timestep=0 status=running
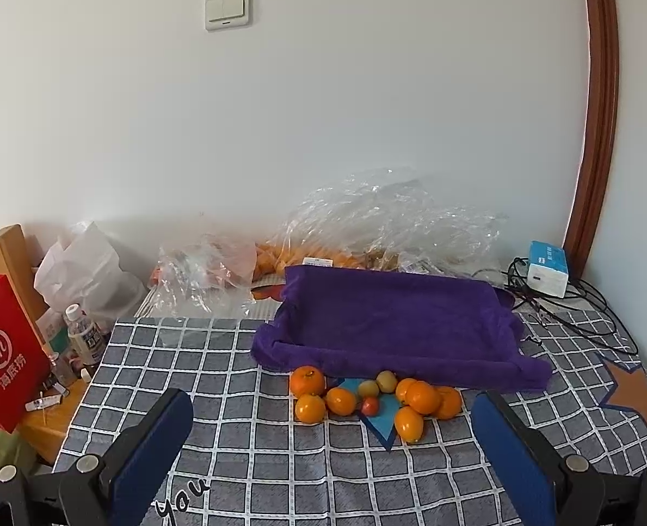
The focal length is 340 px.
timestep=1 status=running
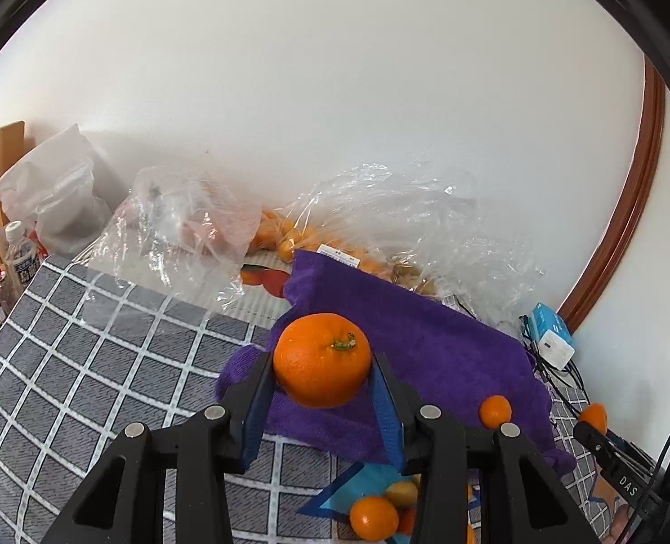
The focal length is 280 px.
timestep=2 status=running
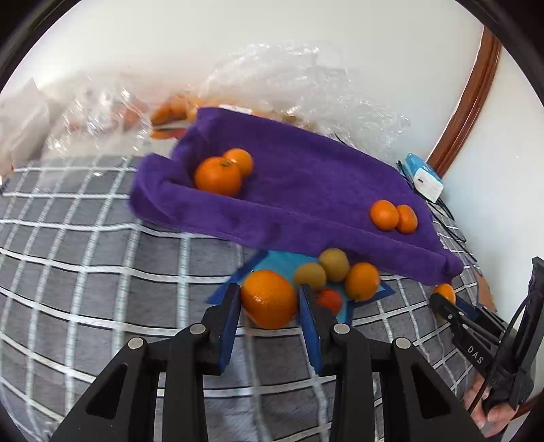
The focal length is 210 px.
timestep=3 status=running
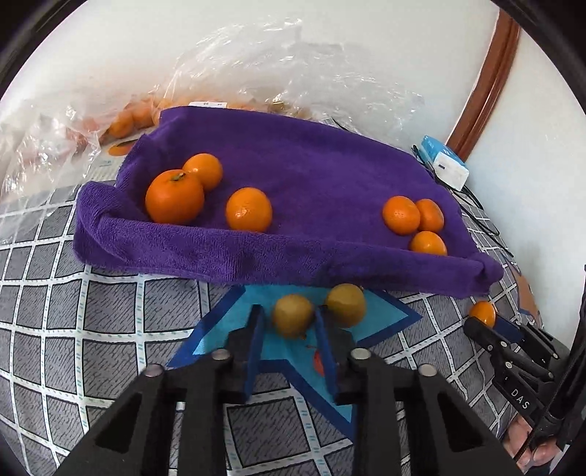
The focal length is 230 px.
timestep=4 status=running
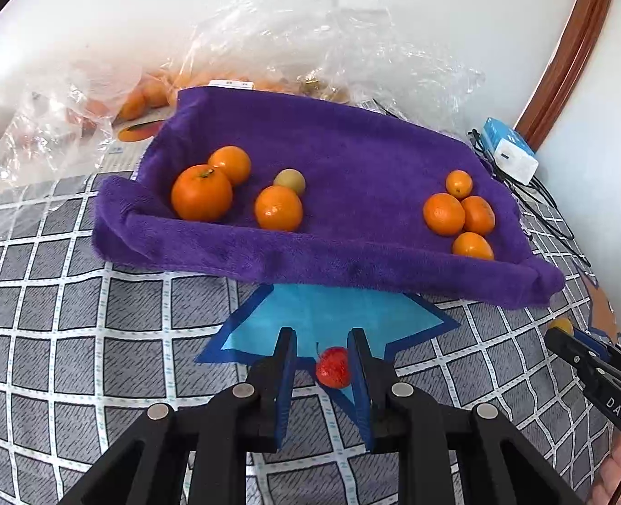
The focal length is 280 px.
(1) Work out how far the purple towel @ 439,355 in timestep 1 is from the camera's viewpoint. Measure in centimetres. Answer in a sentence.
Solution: Its depth is about 31.1 cm.
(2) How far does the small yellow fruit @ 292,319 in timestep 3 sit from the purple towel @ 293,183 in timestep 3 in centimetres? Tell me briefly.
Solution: About 13.8 cm apart.
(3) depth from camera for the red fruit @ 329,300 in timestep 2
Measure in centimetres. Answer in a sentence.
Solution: Its depth is about 13.9 cm.
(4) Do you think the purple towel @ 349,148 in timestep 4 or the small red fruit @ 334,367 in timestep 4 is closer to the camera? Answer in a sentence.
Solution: That's the small red fruit.
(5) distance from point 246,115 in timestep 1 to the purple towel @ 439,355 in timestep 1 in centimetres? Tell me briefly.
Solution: ~43.3 cm
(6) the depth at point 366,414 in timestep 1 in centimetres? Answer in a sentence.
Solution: The depth is 20.8 cm.
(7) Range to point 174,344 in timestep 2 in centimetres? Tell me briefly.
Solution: 6.2 cm.
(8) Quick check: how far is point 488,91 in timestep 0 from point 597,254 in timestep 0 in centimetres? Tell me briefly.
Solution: Around 46.3 cm, point to point.
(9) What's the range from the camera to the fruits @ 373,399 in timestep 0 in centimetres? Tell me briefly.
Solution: 35.4 cm from the camera.
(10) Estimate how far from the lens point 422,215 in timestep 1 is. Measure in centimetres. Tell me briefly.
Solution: 40.4 cm from the camera.
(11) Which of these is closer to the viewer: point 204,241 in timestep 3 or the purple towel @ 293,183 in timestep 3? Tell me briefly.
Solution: Point 204,241 in timestep 3, by the look of it.
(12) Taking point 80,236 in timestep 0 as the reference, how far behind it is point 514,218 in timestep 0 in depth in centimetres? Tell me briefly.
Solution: Roughly 15.2 cm farther from the camera.
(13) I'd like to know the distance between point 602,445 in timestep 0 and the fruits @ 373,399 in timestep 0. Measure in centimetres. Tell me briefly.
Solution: About 30.7 cm.
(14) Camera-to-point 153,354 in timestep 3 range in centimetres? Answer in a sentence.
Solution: I'd say 9.7 cm.
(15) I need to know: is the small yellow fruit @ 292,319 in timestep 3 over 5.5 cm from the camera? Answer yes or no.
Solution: yes
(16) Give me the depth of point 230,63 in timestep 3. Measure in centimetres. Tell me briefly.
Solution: Estimated at 23.6 cm.
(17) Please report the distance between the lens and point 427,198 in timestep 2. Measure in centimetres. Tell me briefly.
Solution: Close to 40.6 cm.
